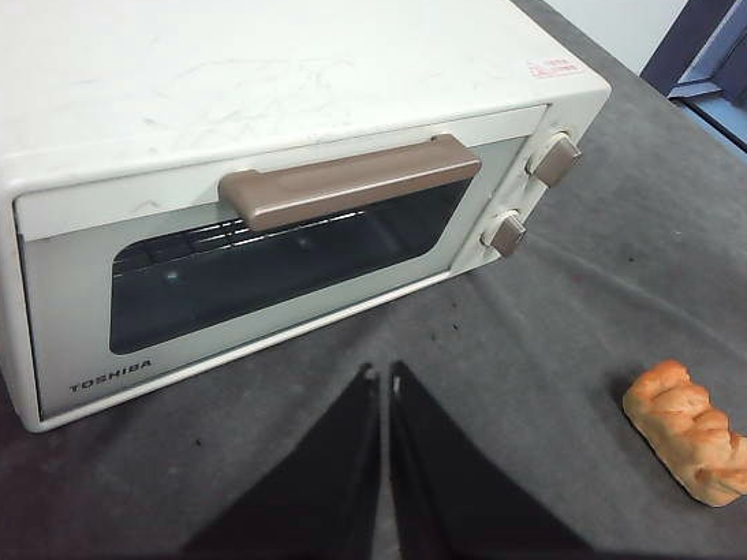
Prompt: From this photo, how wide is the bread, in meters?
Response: Around 0.056 m across.

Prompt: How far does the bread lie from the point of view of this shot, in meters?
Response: About 0.434 m.

